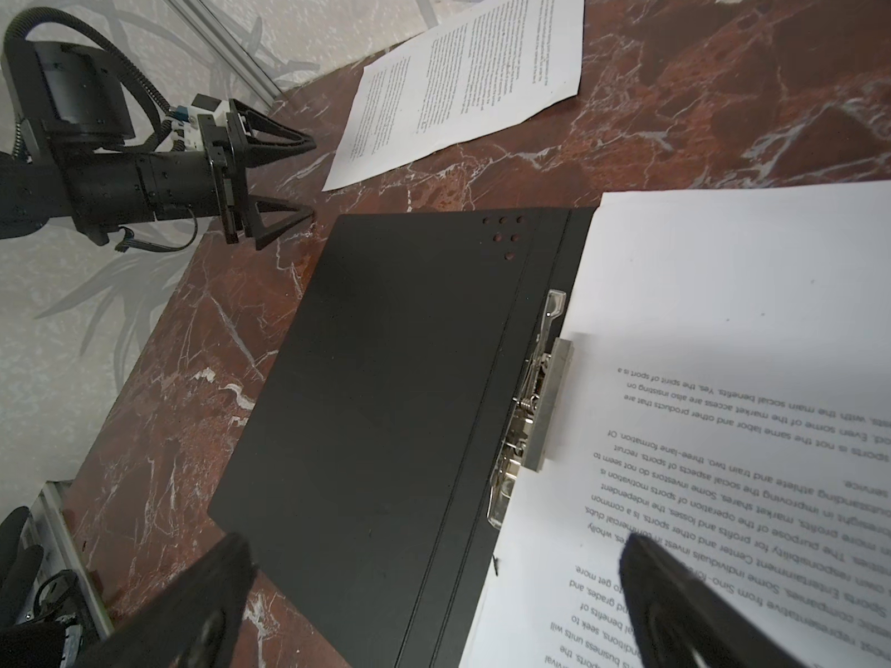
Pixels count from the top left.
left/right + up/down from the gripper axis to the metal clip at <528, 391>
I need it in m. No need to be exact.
0.06 m to the right and 0.04 m down.
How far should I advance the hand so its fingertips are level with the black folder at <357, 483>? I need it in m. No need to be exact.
Around 0.14 m.
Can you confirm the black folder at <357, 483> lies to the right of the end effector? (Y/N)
N.
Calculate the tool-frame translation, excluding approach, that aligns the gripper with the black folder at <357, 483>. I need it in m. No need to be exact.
0.05 m to the left and 0.12 m down.
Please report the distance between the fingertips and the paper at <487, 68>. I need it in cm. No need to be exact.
Around 42 cm.
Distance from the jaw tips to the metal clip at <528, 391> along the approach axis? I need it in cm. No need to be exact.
Around 13 cm.
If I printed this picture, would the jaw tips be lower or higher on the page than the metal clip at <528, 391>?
Lower.
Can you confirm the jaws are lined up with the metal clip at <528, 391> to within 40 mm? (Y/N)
N.
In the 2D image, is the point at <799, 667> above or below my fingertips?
Below.
